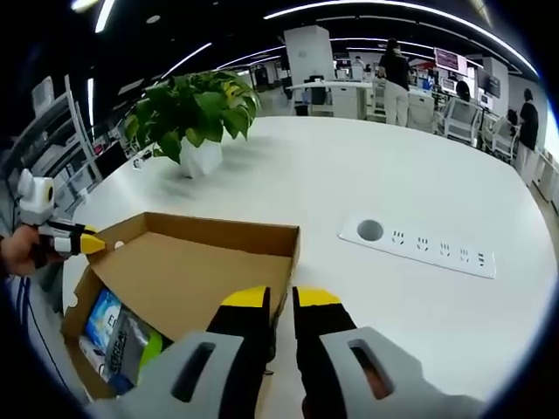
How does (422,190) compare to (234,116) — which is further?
(234,116)

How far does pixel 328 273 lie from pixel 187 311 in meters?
0.165

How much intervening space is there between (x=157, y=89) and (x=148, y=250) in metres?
0.325

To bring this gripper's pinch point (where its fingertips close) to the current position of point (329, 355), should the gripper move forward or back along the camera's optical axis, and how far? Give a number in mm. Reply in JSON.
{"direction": "back", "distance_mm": 83}

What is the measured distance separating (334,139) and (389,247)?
1.309ft

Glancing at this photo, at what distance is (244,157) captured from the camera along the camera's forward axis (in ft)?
1.699

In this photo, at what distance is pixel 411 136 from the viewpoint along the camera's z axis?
48.5 cm

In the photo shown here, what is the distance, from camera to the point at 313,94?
3.705 meters

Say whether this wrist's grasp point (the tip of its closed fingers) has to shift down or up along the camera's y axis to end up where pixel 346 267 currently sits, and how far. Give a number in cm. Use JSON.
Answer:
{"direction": "down", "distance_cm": 2.2}

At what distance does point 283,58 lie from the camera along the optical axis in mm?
4190

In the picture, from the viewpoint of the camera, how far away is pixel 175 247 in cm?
24.2

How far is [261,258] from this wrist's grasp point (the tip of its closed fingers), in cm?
9.8

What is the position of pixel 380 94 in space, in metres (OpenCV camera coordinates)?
(1.380, -1.546, 1.933)

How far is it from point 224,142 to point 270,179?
390mm

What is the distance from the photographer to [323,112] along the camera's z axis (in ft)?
11.956

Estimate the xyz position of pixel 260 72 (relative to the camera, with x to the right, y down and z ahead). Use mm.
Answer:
(-620, -4154, 4621)

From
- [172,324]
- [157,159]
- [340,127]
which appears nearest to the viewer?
[172,324]

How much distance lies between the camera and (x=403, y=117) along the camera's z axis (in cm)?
176.2

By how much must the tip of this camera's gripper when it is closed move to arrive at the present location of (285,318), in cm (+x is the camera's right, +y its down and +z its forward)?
(-0.6, 6.9, 5.0)

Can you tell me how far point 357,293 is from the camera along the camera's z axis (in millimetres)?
183

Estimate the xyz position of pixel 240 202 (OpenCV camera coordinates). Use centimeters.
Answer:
(-7.8, -0.6, 35.3)

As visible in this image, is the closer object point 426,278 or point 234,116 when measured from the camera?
point 426,278

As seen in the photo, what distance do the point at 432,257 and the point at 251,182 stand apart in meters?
0.377

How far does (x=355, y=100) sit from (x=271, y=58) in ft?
12.601

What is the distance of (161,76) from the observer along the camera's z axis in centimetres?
384.0

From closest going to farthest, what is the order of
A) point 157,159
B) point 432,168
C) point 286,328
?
point 286,328 → point 432,168 → point 157,159
